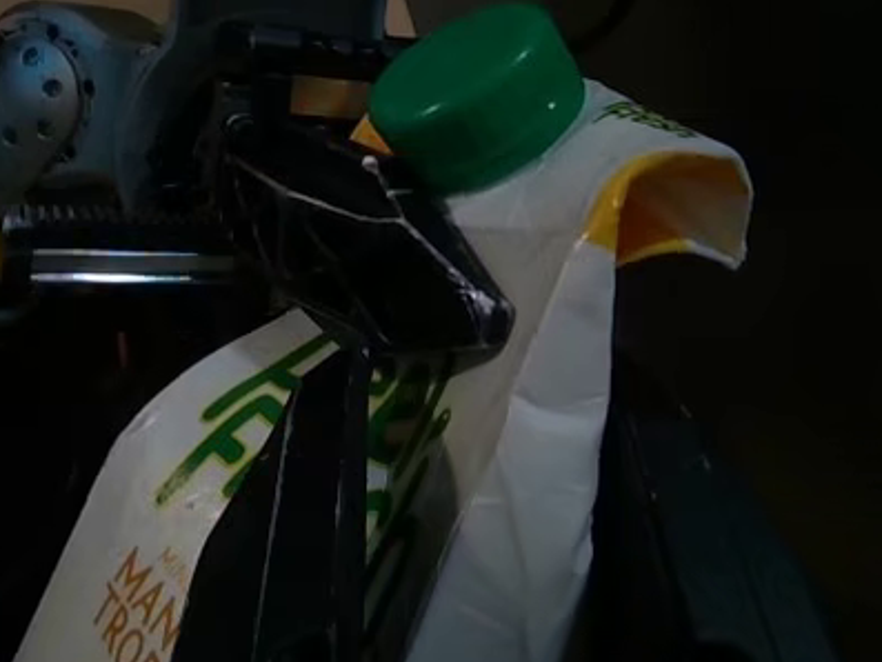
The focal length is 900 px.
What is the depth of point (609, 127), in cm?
10.3
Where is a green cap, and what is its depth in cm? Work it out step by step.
Location: (485, 94)
Opposite edges: (389, 148), (568, 50)
Span in the image = √((568 - 389)² + (148 - 50)²) = 204 px
Real span ≈ 2.5 cm
Distance = focal length × real span / span in the image = 900 × 2.5 / 204 = 11.0 cm
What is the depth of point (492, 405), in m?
0.085
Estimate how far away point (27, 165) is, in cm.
25.9
